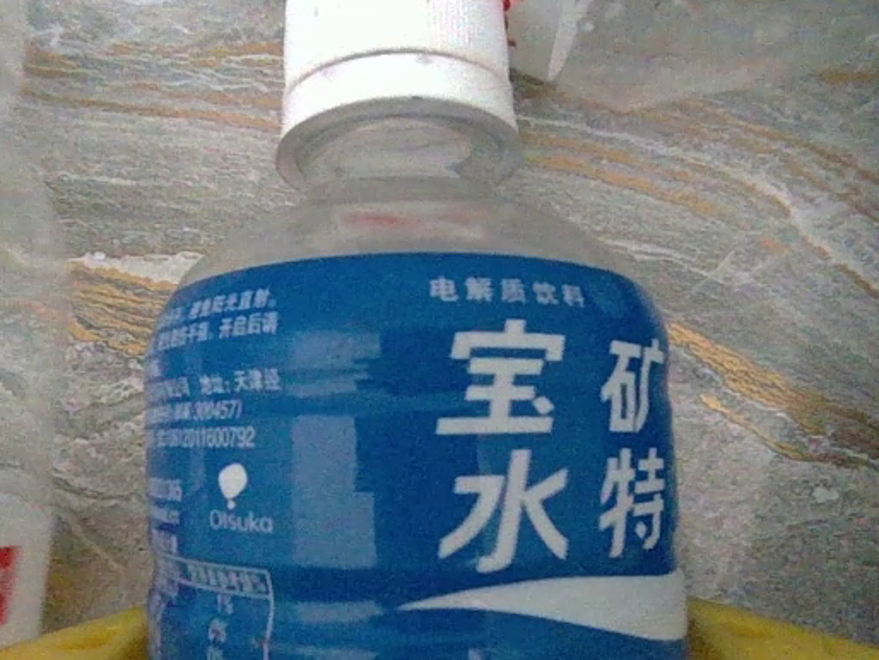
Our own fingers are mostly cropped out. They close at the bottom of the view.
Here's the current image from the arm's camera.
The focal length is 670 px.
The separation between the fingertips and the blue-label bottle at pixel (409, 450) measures 0.04 m.
